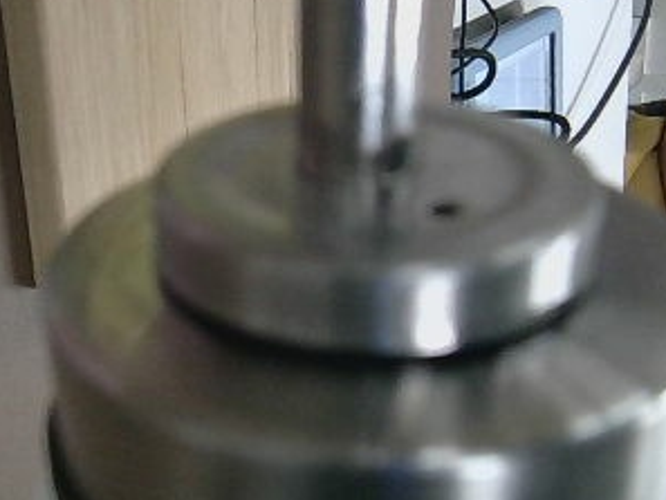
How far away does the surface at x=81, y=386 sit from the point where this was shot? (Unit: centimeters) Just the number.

22.8

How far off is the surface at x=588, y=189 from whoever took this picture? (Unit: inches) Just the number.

10.7

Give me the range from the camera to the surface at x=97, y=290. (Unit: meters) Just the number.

0.253

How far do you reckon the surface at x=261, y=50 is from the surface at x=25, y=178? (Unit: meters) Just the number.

0.116

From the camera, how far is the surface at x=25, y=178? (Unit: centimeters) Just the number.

31.9

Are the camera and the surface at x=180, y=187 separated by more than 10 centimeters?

yes

